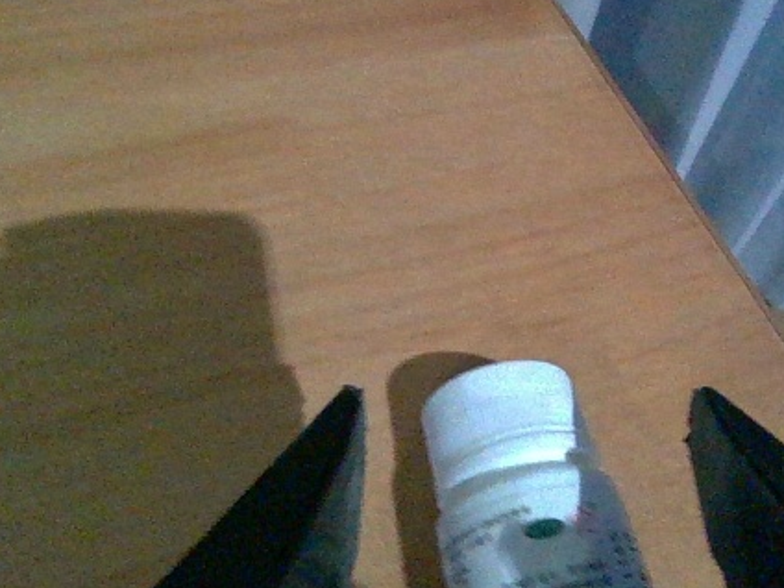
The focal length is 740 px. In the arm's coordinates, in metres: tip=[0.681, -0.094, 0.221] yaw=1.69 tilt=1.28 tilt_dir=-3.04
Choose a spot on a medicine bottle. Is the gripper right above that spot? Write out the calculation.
Medicine bottle: pixel (527, 526)
Spot straight below the gripper: (508, 459)
Error right in the picture ≈ 0.002 m
Error up in the picture ≈ -0.010 m
Picture right, in the arm's axes = (cos(yaw), sin(yaw)) = (cos(1.69), sin(1.69)) = (-0.119, 0.993)
Picture up, in the arm's axes = (-sin(yaw), cos(yaw)) = (-0.993, -0.119)
Move = error right * picture right + error up * picture up = 0.002 * (-0.119, 0.993) + (-0.010) * (-0.993, -0.119) = (0.010, 0.003) m
Target = tip + move = (0.681, -0.094) + (0.010, 0.003) = (0.691, -0.091) m
Length of the move = sqrt(0.010^2 + 0.003^2) = 0.010 m
Lined up (within 0.02 m)? 0.010 < 0.02, so yes
